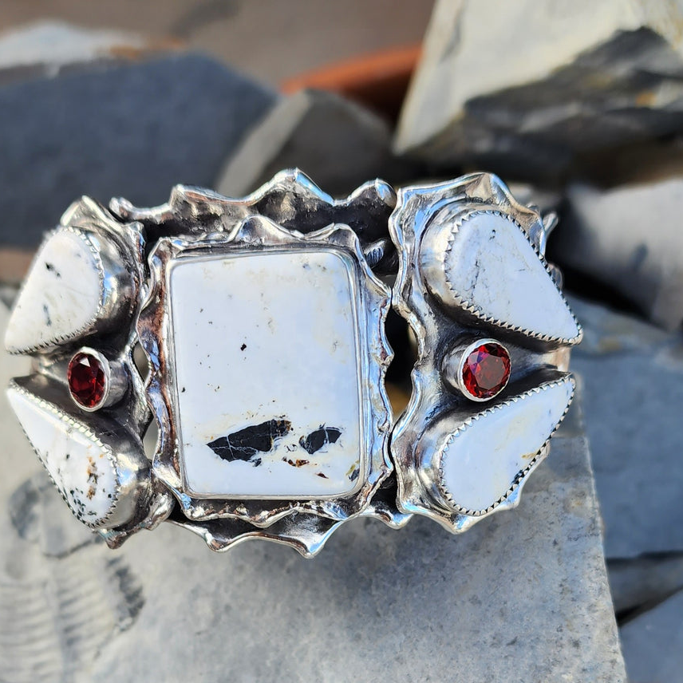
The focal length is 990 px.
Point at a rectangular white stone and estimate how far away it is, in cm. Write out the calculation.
Location: (268, 374)
Edge pixels: (258, 252), (277, 498)
Size in the image = √((277 - 258)² + (498 - 252)²) = 247 px
Physical size ≈ 2.6 cm
Distance = focal length · physical size / size in the image = 990 · 2.6 / 247 = 10.4 cm
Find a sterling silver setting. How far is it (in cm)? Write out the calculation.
Location: (298, 344)
Edge pixels: (10, 386), (577, 339)
Size in the image = √((577 - 10)² + (386 - 339)²) = 569 px
Physical size ≈ 6.2 cm
Distance = focal length · physical size / size in the image = 990 · 6.2 / 569 = 10.8 cm
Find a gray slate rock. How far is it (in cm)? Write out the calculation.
Location: (311, 145)
Edge pixels: (228, 161), (389, 132)
Size in the image = √((389 - 228)² + (161 - 132)²) = 164 px
Physical size ≈ 2.9 cm
Distance = focal length · physical size / size in the image = 990 · 2.9 / 164 = 17.5 cm
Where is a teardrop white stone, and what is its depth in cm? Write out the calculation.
Location: (69, 458)
Edge pixels: (17, 388), (110, 514)
Size in the image = √((110 - 17)² + (514 - 388)²) = 157 px
Physical size ≈ 1.8 cm
Distance = focal length · physical size / size in the image = 990 · 1.8 / 157 = 11.4 cm
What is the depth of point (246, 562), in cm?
13.5
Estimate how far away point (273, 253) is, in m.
0.10
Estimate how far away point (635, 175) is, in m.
0.16
